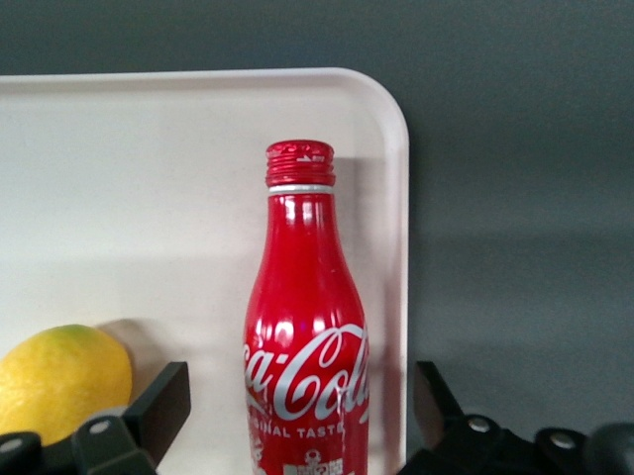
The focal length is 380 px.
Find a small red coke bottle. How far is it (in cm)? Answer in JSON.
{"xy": [304, 336], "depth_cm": 13.9}
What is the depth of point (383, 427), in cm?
18.8
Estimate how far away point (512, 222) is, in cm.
18.5
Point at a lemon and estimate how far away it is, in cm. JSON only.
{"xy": [62, 380], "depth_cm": 15.8}
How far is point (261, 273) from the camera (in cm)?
15.5
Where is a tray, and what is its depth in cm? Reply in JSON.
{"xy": [150, 197], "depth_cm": 19.3}
